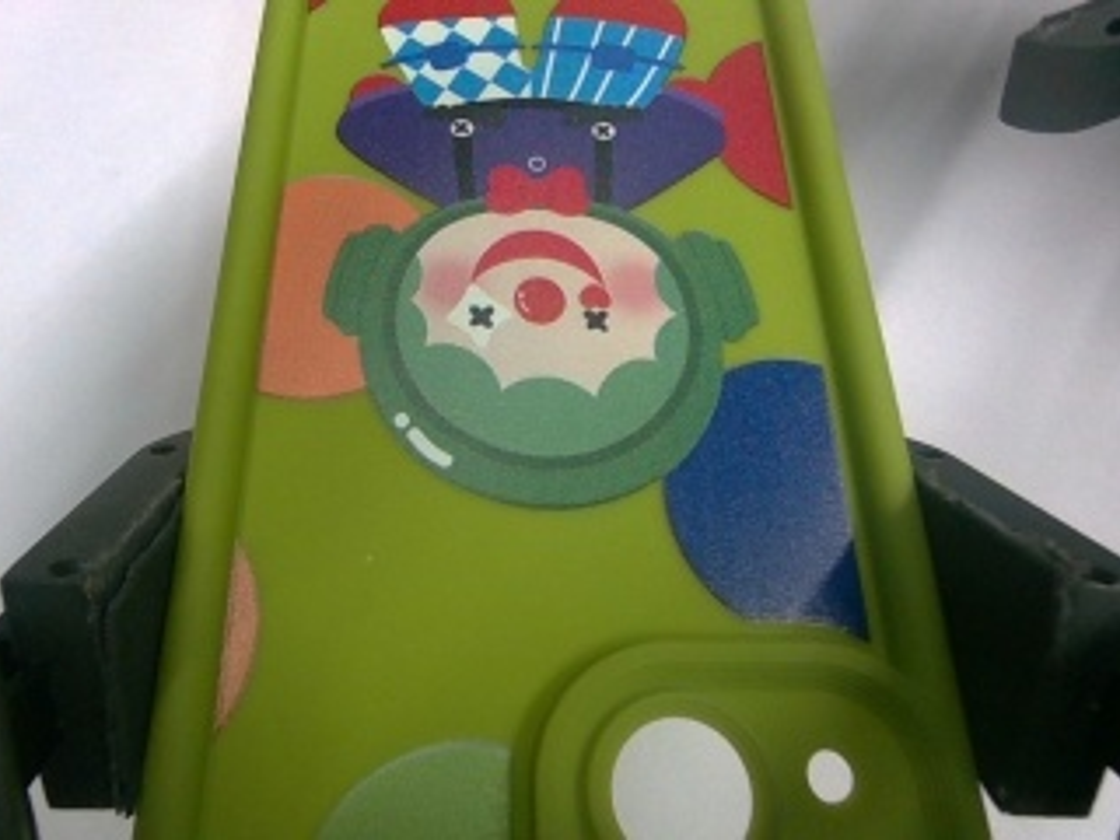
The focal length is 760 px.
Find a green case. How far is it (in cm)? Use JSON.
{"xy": [554, 621], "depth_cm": 6.7}
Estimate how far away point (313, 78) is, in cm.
8.8
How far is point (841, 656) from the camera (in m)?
0.066
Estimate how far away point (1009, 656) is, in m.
0.063
